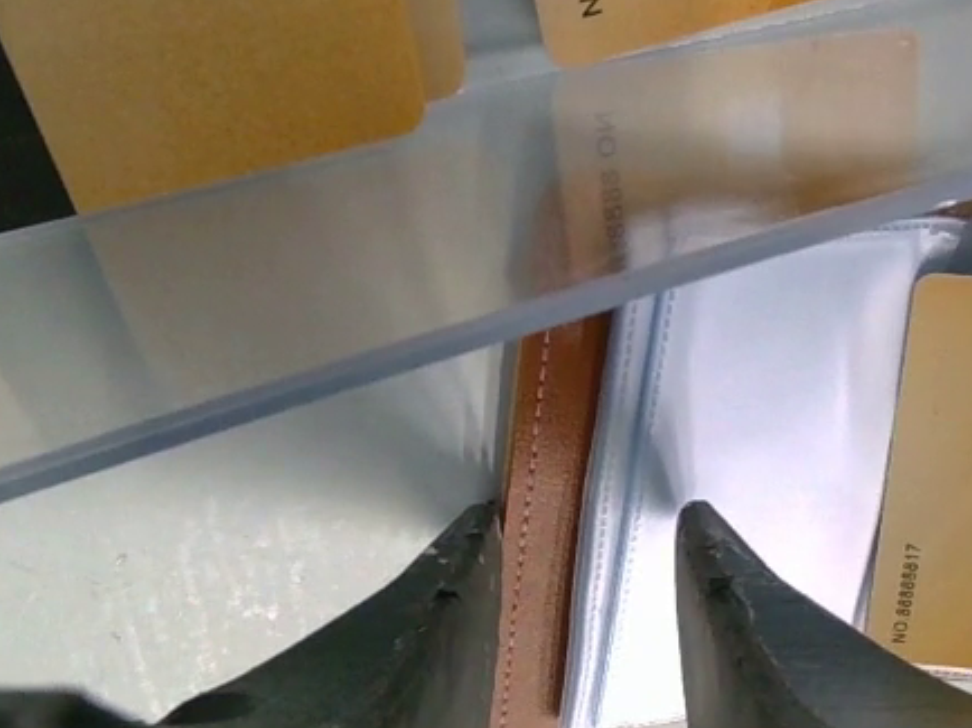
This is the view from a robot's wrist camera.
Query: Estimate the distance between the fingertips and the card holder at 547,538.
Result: 0.7 cm
